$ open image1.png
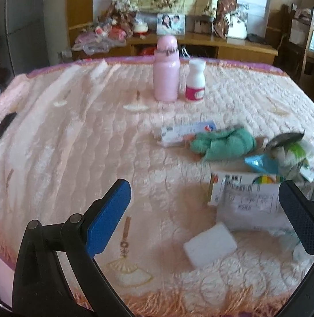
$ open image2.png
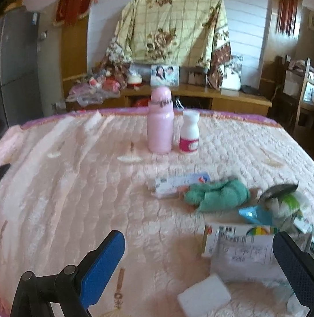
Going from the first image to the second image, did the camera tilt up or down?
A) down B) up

B)

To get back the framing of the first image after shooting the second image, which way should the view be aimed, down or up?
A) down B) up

A)

